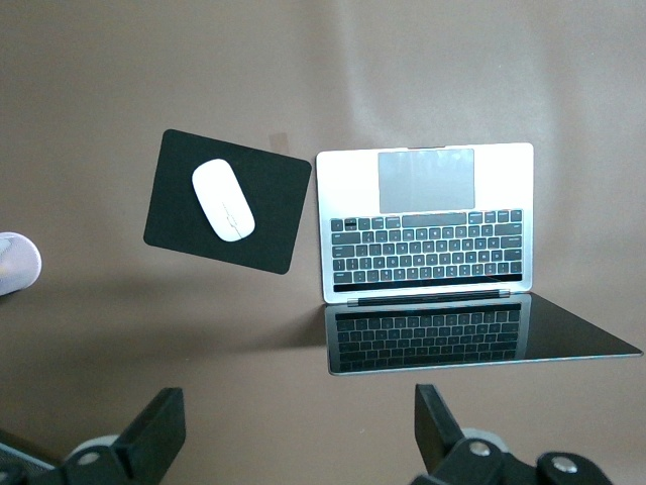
- Question for the scene: gripper goes 69cm ahead in its facing direction — is the silver-grey laptop seen at (423, 227) still beyond it?
- No
- If I want the fingers aimed exactly at the silver-grey laptop seen at (423, 227), how do I shift them without going forward? Answer in a sentence.
- Relative to where the gripper currently aims, the silver-grey laptop seen at (423, 227) lies 14.6cm to the right and 5.5cm up.
